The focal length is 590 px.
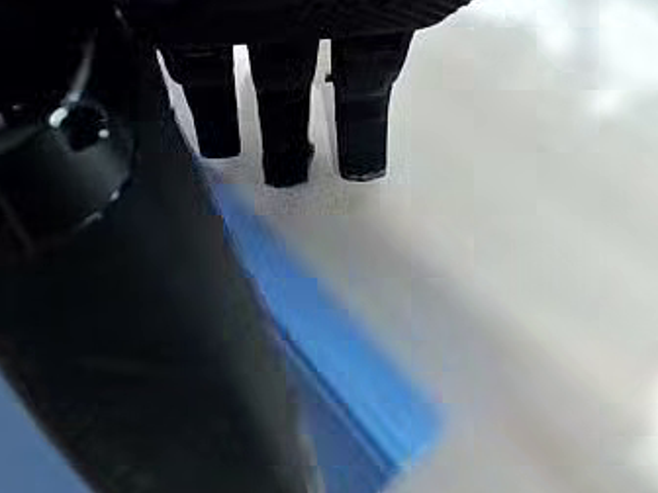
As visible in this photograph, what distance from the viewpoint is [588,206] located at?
169 mm

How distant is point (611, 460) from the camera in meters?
0.17

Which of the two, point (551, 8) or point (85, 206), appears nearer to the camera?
point (85, 206)

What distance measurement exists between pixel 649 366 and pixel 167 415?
0.14 m

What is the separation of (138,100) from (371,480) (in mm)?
112

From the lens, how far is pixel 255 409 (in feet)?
0.26

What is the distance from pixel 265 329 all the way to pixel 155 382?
1.8cm

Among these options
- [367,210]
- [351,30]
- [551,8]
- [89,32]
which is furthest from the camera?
[367,210]

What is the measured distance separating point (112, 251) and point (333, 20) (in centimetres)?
3.8

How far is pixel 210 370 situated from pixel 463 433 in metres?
0.14

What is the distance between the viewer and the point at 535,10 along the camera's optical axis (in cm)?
16.8

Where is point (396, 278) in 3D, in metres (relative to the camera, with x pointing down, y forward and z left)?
(0.010, 0.193, -0.020)

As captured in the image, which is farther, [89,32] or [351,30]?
[351,30]

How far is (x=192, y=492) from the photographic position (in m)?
0.08

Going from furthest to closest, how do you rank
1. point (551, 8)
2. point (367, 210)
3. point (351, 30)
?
point (367, 210), point (551, 8), point (351, 30)

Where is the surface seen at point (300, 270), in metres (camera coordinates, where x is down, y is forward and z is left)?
(0.008, 0.198, 0.010)

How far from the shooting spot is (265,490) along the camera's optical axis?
0.281 feet

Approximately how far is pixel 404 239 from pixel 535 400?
5.6 cm

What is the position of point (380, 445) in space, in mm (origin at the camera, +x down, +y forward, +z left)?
(44, 142, -11)

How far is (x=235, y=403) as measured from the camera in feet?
0.25

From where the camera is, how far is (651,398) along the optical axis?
16.9cm

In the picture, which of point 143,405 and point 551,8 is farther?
point 551,8

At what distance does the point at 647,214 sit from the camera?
0.539 ft
